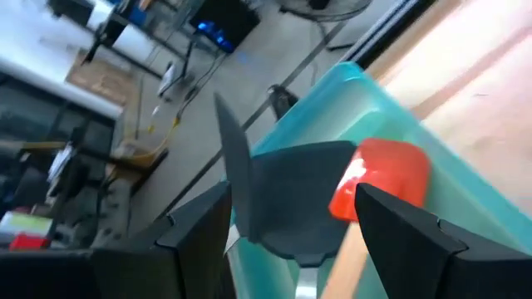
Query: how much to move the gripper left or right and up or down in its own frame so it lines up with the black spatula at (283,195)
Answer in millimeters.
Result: The sideways and vertical offset from the gripper's axis to the black spatula at (283,195) is 4 mm right and 75 mm down.
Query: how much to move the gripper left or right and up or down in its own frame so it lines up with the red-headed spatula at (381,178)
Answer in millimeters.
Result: The gripper should go 81 mm right and 38 mm down.
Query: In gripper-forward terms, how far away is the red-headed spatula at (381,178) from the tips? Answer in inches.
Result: The red-headed spatula at (381,178): 3.9 in.
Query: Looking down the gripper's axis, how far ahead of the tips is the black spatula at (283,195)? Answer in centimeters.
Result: Looks like 13.7 cm.
